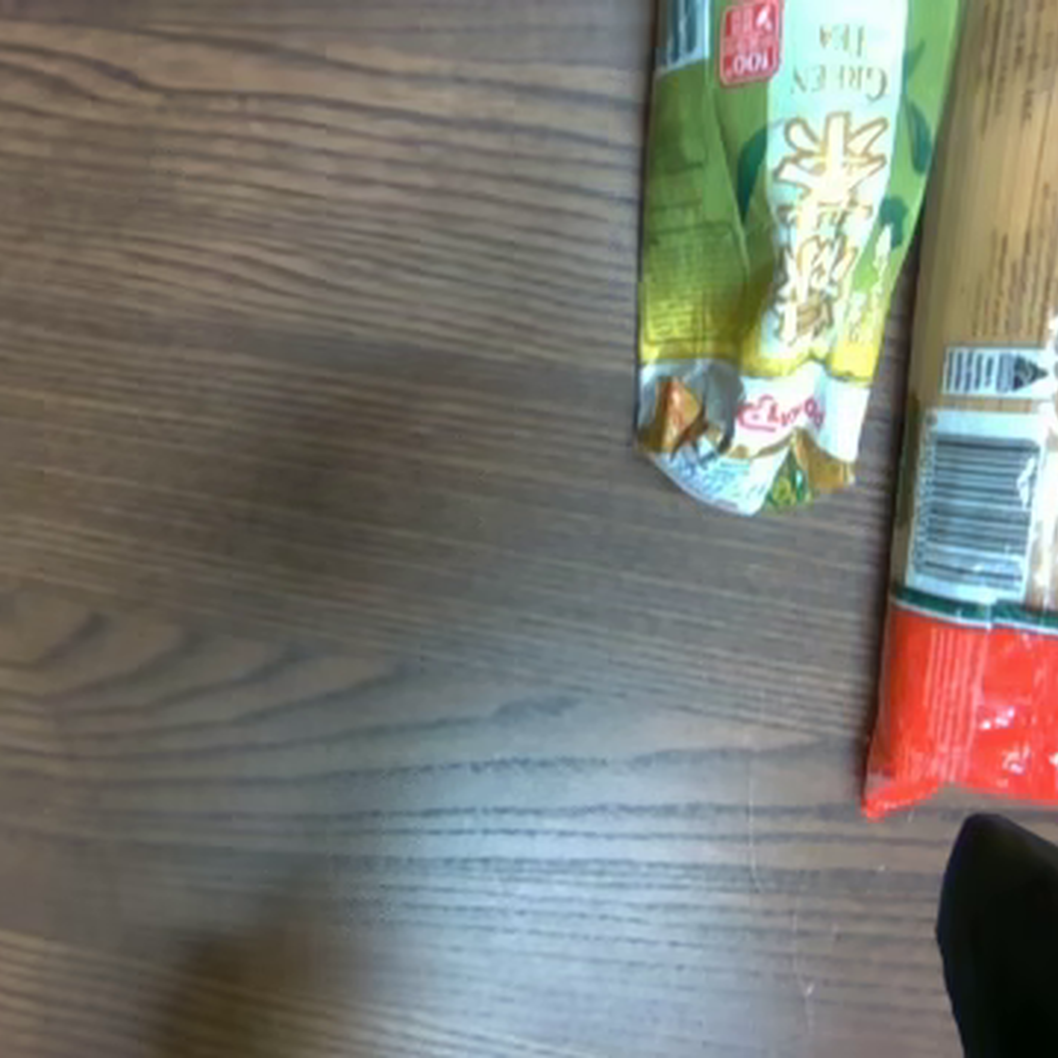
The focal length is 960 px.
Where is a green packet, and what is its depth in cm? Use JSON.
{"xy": [803, 83], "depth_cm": 18.6}
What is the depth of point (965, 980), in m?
0.086
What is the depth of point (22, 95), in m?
0.258
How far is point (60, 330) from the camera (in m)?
0.273
